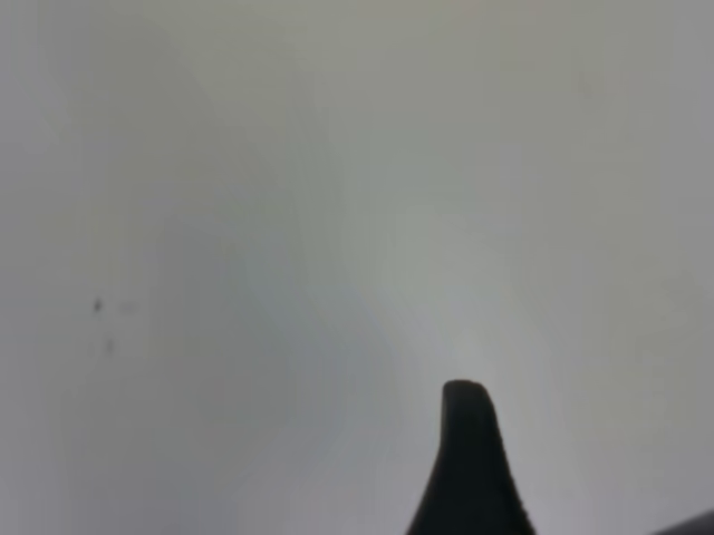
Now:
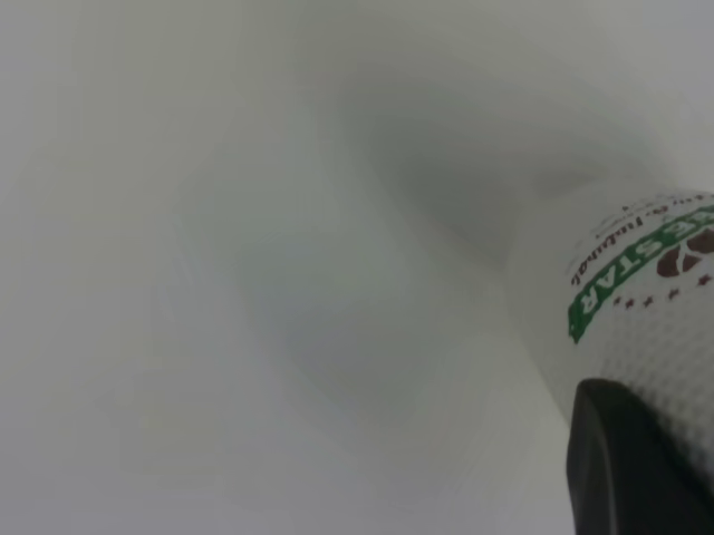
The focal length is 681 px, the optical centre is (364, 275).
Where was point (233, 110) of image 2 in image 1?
out of view
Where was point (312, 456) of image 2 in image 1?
[310, 68]
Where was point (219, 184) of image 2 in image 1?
out of view
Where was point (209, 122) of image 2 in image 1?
out of view
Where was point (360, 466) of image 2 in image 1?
[345, 82]
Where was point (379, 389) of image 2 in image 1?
[372, 29]
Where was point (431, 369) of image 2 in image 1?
[412, 22]
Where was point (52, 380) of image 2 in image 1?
out of view
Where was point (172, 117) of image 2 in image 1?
out of view
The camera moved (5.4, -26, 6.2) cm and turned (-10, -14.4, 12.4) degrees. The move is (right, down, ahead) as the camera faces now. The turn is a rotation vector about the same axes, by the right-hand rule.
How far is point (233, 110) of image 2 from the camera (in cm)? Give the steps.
Same point in image 1: out of view, so can't triangulate
Estimated depth: about 29.1 cm
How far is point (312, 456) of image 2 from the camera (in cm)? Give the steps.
Same point in image 1: (310, 68)
Lens distortion: small
Without the rotation = (310, 68) rotated by (10, 14.4, -12.4) degrees = (423, -72)
Disparity in y = -72 - 456 = -528 px
Pixels from centre = -72 - 275 = -347 px
Depth = (focal length * move down - pixels from centre * move ahead) / disparity = (681 * (-26) - (-347) * 6.2) / (-528) = (-17706 - (-2151.4)) / (-528) = -15554.6 / (-528) = 29.5 cm
